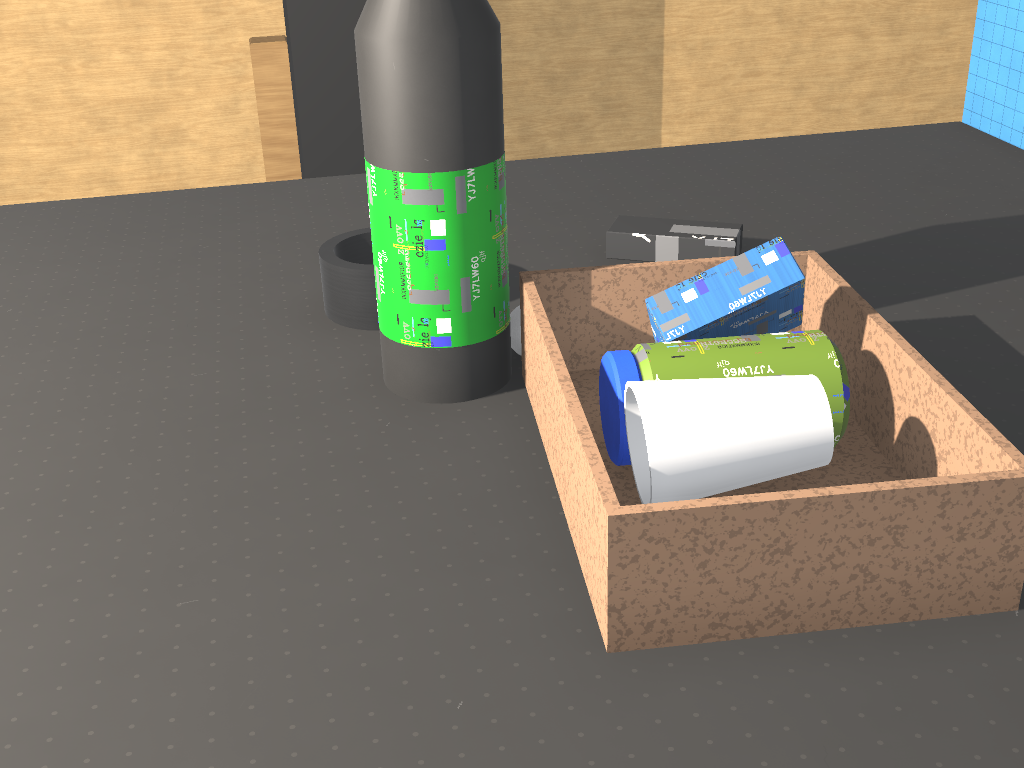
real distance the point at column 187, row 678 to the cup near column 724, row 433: 28.1 centimetres
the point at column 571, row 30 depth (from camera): 312.7 centimetres
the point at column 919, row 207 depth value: 112.1 centimetres
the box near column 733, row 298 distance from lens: 69.5 centimetres
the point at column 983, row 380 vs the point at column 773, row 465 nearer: the point at column 773, row 465
